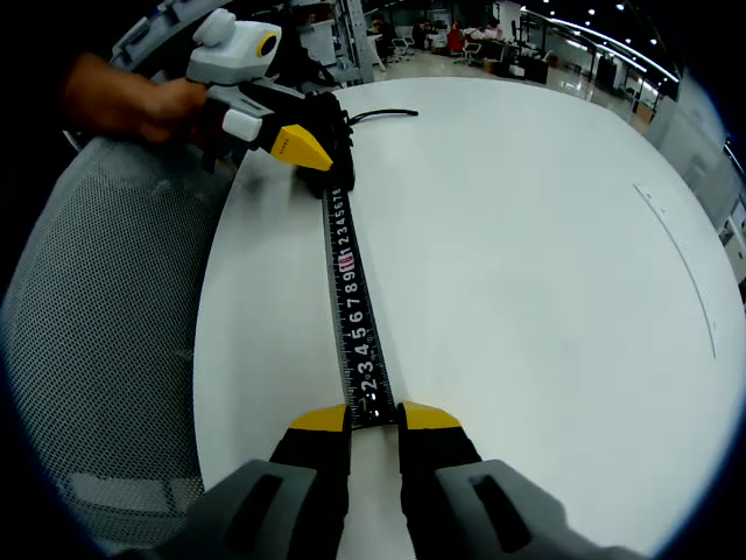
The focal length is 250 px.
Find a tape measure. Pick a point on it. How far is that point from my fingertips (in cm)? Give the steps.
Where the fingertips would meet: pixel (384, 400), depth ≈ 12.5 cm
Tape measure: pixel (366, 384), depth ≈ 11.9 cm
Ahead = object depth − fingertip depth = 11.9 − 12.5 = -0.6 cm
Right of the fingertips ≈ -1.0 cm
Down from the fingertips ≈ -1.3 cm
Distance = √(ahead² + right² + down²) = √((-0.6)² + (-1.0)² + (-1.3)²) = 1.7 cm
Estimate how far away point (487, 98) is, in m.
0.326
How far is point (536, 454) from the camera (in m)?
0.099
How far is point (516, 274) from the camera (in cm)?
15.6
